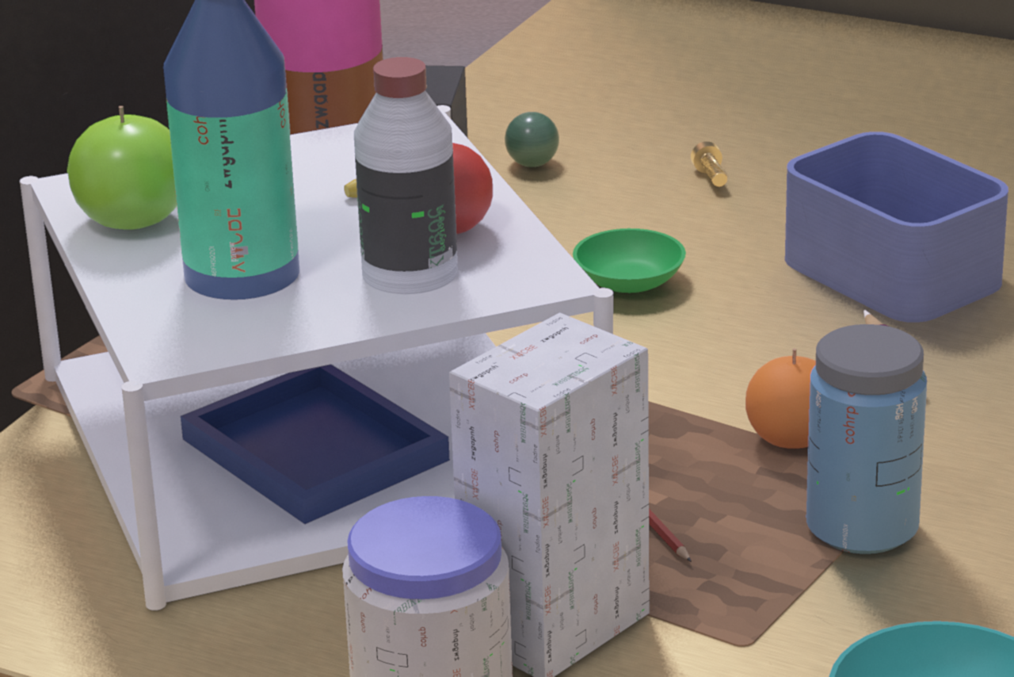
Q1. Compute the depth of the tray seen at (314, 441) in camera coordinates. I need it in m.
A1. about 1.68 m

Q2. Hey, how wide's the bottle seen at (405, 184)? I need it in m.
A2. about 0.06 m

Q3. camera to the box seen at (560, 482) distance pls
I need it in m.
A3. about 1.42 m

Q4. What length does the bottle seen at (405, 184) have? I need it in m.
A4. about 0.14 m

